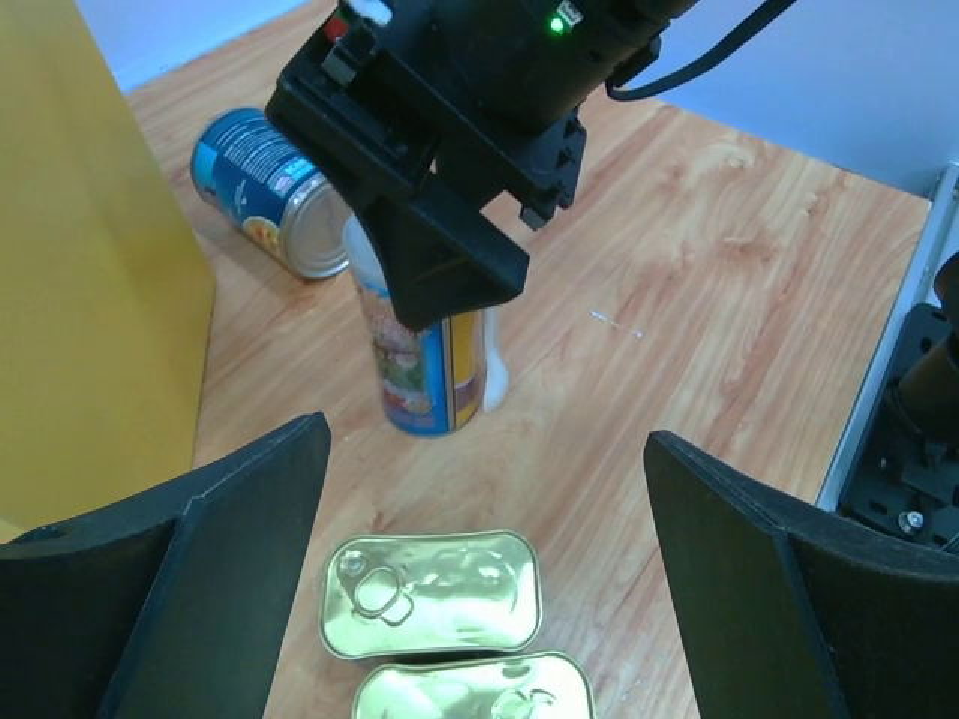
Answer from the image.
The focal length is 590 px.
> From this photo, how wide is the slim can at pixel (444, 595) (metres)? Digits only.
0.052
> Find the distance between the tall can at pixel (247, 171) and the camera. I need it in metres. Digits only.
0.397
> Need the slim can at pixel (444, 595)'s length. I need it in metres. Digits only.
0.100
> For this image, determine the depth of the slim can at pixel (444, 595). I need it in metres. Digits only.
0.269
